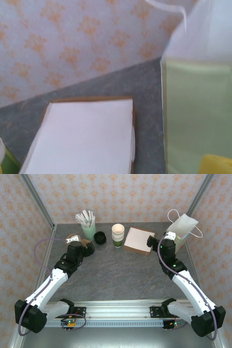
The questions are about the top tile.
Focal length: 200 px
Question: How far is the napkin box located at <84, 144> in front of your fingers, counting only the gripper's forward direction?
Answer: 237 millimetres

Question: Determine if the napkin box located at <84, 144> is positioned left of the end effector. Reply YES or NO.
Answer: YES

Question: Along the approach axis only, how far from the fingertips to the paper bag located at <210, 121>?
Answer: 94 millimetres

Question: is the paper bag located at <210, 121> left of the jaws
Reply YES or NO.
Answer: NO

